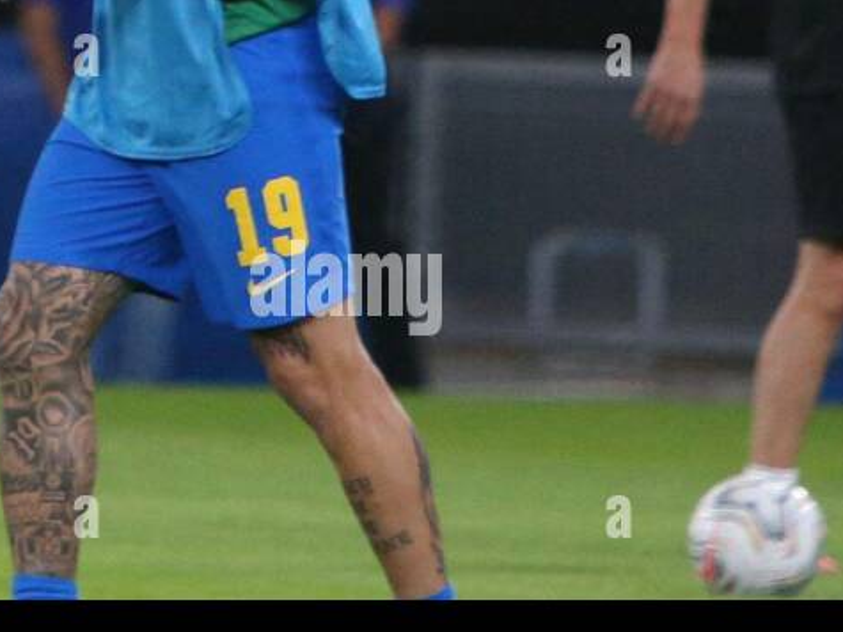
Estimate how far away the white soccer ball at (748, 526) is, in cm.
960.2
